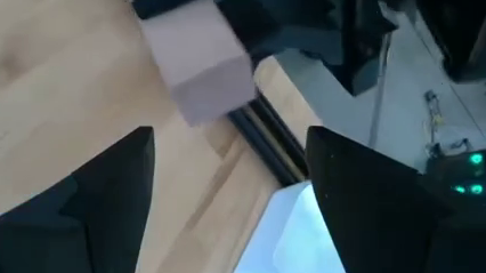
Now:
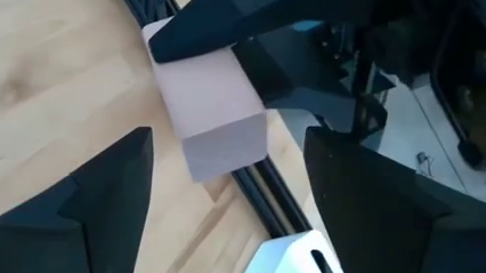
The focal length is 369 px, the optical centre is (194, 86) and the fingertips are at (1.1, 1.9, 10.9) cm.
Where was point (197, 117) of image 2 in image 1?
[182, 65]
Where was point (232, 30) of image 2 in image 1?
out of view
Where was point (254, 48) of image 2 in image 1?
out of view
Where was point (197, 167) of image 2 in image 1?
[193, 114]
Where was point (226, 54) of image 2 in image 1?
[207, 2]
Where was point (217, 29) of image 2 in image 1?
out of view
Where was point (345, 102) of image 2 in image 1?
[331, 34]
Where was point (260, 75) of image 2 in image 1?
[244, 19]
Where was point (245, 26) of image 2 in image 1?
out of view
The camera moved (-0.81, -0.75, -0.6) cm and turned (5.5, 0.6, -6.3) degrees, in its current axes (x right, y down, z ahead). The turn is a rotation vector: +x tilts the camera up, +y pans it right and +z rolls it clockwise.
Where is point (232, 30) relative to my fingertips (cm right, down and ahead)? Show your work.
In image 1: out of view, so can't triangulate
Depth ≈ 13.5 cm
Right of the camera = (x - centre x) · depth / focal length = (232 - 194) · 13.5 / 369 = 1.4 cm
Down from the camera = (y - centre y) · depth / focal length = (30 - 86) · 13.5 / 369 = -2.0 cm
Offset = (right, down, depth) - fingertips = (1.4, -2.0, 13.5) - (1.1, 1.9, 10.9) = (0.3, -3.9, 2.6) cm
Between the fingers? no
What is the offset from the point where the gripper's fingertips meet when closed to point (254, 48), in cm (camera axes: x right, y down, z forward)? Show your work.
In image 1: out of view, so can't triangulate
Depth ≈ 18.1 cm
Right of the camera = (x - centre x) · depth / focal length = (254 - 194) · 18.1 / 369 = 2.9 cm
Down from the camera = (y - centre y) · depth / focal length = (48 - 86) · 18.1 / 369 = -1.9 cm
Offset = (right, down, depth) - fingertips = (2.9, -1.9, 18.1) - (1.1, 1.9, 10.9) = (1.8, -3.8, 7.2) cm
Between the fingers? no
